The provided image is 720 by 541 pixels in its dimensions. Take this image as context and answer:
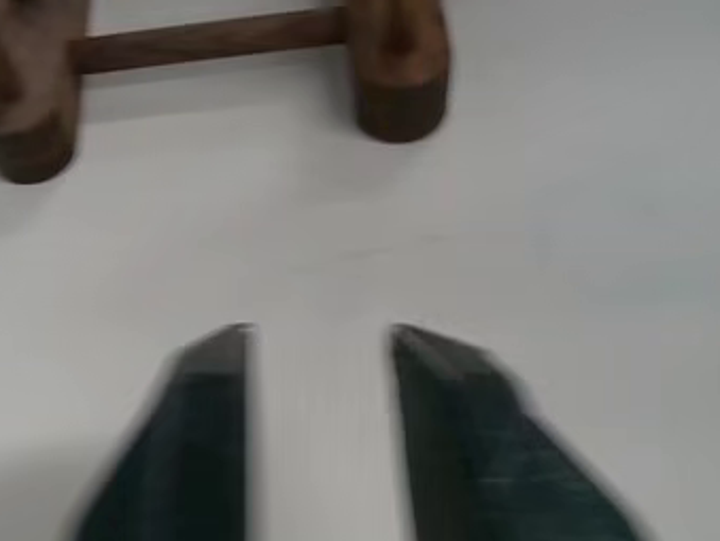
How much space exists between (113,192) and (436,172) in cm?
8.4

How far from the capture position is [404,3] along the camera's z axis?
8.26 inches

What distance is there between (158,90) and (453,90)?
0.269 feet

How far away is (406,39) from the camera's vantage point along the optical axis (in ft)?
0.69

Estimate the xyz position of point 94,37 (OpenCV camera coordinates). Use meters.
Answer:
(-0.079, -0.070, 0.245)

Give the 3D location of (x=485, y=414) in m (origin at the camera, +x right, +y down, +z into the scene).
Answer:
(0.011, 0.013, 0.077)

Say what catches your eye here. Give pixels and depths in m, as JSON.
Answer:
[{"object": "rack", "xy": [213, 39], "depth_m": 0.230}]

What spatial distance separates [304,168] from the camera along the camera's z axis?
0.22 m

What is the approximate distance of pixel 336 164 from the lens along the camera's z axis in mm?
219

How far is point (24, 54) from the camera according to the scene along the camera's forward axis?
0.22 m

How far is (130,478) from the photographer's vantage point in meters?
0.07

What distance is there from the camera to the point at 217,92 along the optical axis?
235mm

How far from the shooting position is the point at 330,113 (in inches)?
8.99

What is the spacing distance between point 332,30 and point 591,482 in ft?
0.61
